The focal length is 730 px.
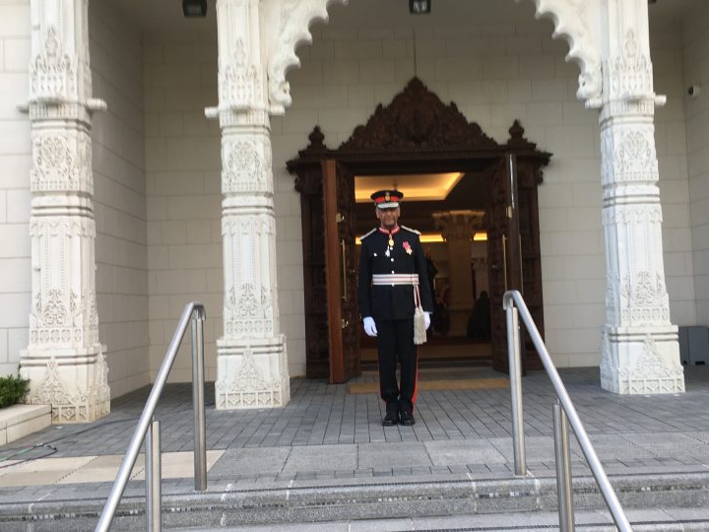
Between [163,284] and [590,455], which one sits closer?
[590,455]

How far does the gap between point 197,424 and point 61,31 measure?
14.7ft

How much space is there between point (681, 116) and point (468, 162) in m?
2.97

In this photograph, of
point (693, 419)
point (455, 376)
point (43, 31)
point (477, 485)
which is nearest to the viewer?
point (477, 485)

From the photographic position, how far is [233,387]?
6.88 meters

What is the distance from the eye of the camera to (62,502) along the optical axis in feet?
13.0

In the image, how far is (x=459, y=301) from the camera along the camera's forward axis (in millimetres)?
19808

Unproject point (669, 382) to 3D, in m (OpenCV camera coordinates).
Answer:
(3.03, 1.12, 6.89)

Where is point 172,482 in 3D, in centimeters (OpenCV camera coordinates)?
(-106, 126, 430)

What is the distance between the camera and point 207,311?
31.0 feet

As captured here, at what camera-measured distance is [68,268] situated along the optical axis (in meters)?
6.75

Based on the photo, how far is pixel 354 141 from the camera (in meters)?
9.50

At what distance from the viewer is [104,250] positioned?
26.6 ft

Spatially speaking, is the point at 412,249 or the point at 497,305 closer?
the point at 412,249

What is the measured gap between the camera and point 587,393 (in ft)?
23.3

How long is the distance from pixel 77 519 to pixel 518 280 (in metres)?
6.21

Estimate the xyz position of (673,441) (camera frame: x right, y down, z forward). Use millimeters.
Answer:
(2149, 1186, 4825)

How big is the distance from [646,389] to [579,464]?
2.97 metres

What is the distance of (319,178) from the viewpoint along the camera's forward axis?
9.41 m

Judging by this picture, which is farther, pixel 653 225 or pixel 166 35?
pixel 166 35

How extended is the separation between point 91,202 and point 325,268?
2.85 metres

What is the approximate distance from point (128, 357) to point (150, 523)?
589 cm

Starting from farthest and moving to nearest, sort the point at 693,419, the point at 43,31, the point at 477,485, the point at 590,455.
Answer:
1. the point at 43,31
2. the point at 693,419
3. the point at 477,485
4. the point at 590,455
